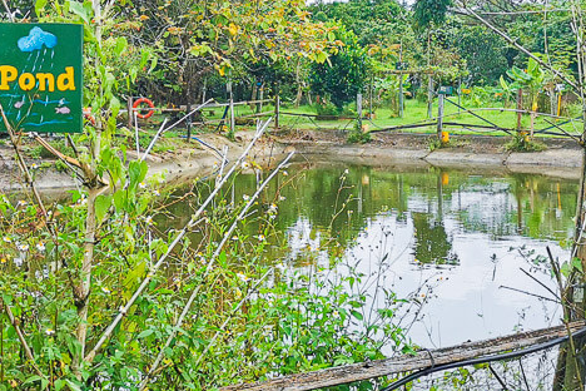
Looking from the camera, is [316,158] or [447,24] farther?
[447,24]

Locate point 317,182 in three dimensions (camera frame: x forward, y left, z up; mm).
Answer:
(15153, -420, 232)

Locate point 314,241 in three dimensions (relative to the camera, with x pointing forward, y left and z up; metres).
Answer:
(7.55, -0.19, -0.39)

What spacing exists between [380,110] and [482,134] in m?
5.36

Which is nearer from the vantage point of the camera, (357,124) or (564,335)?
(564,335)

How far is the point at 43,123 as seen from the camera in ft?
6.70

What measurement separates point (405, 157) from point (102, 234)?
57.4 ft

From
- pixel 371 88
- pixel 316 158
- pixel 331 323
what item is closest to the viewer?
pixel 331 323

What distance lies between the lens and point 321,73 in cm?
2183

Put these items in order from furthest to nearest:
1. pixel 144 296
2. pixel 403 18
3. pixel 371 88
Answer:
pixel 403 18
pixel 371 88
pixel 144 296

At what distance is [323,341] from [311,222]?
7339 millimetres

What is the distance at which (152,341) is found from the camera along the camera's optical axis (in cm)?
226

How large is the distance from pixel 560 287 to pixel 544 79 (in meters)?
0.76

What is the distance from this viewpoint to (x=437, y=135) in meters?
19.7

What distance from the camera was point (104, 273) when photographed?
2307 mm

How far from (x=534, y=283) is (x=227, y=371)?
532 centimetres

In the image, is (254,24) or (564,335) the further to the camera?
(254,24)

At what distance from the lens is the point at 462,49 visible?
2706 centimetres

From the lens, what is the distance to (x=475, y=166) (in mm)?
18204

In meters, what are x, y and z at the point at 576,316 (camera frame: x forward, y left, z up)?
(3.34, -1.05, -0.45)

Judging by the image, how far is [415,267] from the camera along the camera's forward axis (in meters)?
7.96

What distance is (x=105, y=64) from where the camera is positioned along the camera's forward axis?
2073mm

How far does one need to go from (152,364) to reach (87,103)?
2.27 feet
